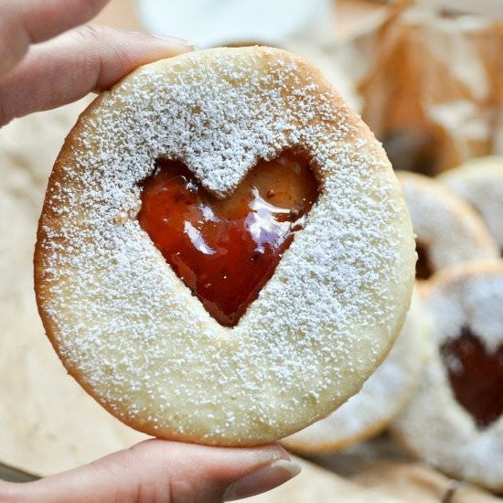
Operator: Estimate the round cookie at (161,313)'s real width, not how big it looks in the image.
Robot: 6.5 cm
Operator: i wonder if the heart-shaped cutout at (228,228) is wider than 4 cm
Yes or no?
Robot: No
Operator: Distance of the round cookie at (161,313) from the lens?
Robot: 17.8 cm
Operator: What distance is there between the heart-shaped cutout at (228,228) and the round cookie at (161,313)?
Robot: 1.9 cm
